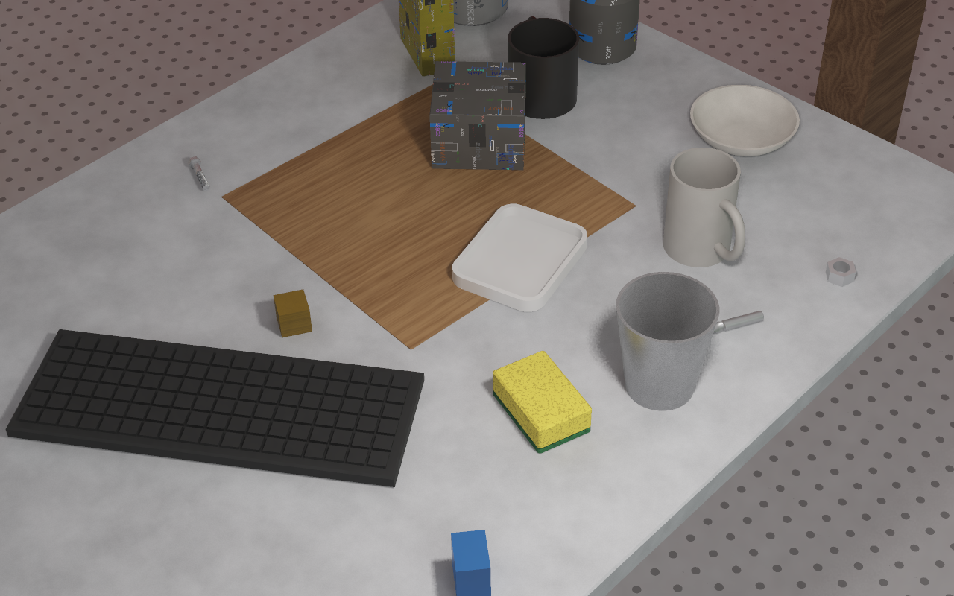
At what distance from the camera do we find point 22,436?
135.6 centimetres

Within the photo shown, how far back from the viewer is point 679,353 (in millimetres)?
1307

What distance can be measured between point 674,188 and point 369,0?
196.0 cm

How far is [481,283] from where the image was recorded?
1.478 metres

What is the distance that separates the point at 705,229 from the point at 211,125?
0.582 metres

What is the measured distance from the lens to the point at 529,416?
133.0cm

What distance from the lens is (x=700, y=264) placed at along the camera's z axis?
151.2 cm

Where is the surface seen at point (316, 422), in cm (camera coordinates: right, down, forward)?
(-14.4, 11.1, 134.8)

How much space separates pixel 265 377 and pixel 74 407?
17.4 cm

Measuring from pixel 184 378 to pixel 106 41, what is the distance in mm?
1978

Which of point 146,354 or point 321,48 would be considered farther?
point 321,48

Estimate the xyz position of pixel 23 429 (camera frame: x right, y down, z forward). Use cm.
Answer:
(-40.7, 11.8, 135.1)

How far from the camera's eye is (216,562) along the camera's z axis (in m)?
1.258

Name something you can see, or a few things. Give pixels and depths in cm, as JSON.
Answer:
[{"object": "block", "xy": [471, 563], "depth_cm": 120.6}, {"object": "sponge", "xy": [542, 401], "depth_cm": 134.1}]

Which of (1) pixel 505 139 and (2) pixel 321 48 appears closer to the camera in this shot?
(1) pixel 505 139

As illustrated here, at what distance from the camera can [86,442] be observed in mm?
1345

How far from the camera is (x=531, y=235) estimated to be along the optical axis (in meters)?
1.547

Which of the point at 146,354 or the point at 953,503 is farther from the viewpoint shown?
the point at 953,503
